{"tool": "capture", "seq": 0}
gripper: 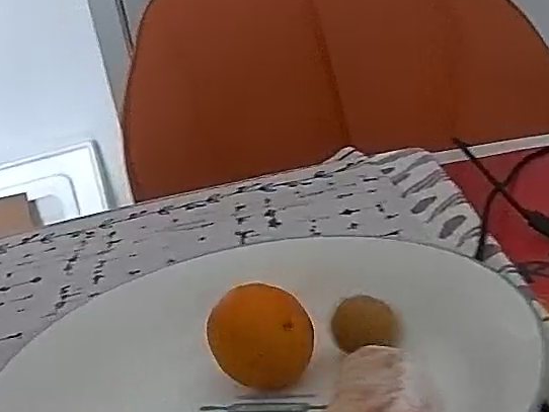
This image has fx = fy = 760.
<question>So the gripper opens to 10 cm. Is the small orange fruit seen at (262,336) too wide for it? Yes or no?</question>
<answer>no</answer>
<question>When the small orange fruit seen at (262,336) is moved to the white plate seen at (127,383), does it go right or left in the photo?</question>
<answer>left</answer>
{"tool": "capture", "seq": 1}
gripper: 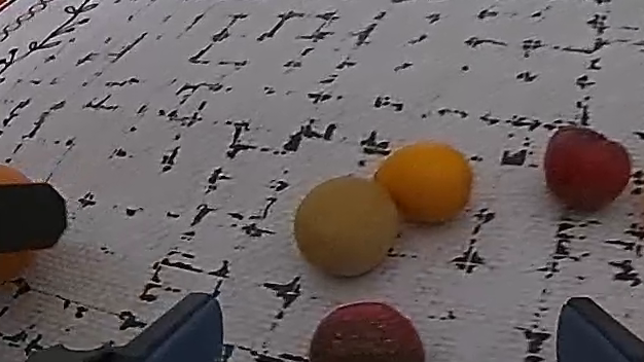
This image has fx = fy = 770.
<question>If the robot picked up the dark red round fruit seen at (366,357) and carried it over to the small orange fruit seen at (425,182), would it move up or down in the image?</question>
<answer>up</answer>
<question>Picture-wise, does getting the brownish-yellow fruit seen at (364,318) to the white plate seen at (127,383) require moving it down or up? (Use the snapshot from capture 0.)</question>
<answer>down</answer>
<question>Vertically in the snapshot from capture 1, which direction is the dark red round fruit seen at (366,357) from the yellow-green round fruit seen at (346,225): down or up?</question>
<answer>down</answer>
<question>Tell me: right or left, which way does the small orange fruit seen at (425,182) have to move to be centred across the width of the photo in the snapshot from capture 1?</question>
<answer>left</answer>
